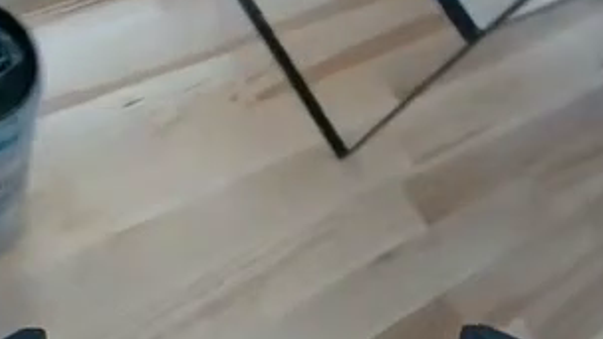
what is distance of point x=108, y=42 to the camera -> That's 42.9 cm.
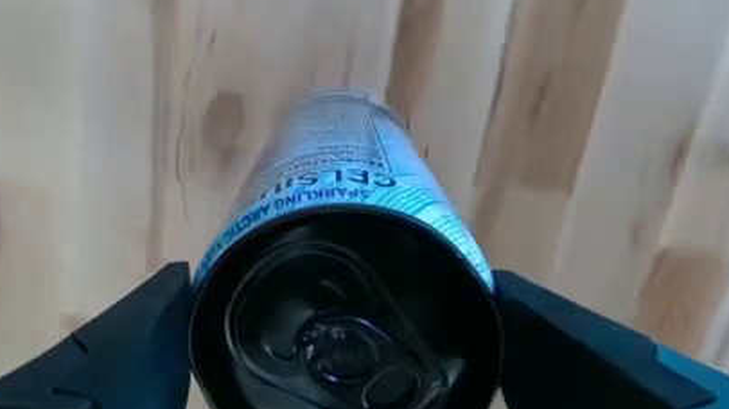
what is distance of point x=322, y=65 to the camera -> That's 23.4 cm.
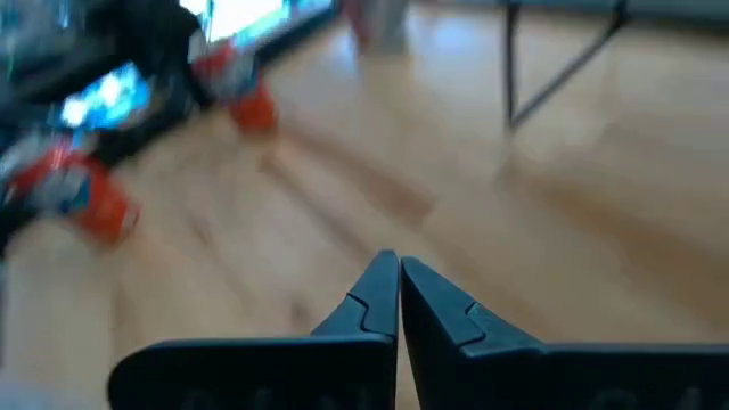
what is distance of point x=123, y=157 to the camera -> That's 56.3 cm.
